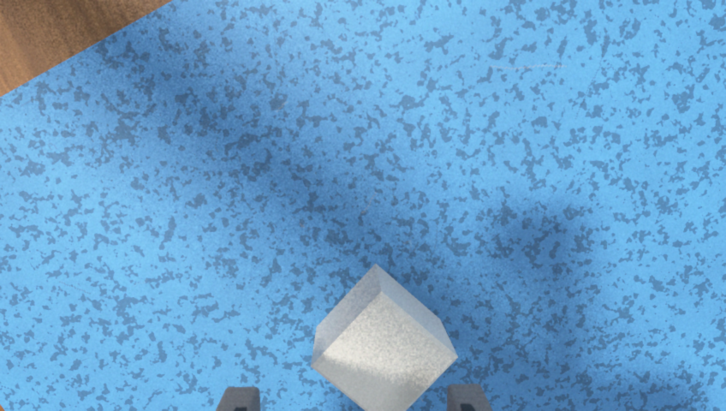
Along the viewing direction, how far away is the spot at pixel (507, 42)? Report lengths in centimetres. 18.4 centimetres
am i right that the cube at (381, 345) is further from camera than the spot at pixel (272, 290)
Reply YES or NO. NO
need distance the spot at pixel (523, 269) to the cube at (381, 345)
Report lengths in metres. 0.072 metres
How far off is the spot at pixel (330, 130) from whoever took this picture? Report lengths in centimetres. 18.8 centimetres
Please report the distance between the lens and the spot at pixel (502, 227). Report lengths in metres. 0.196 metres
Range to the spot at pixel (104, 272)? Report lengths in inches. 7.6 inches
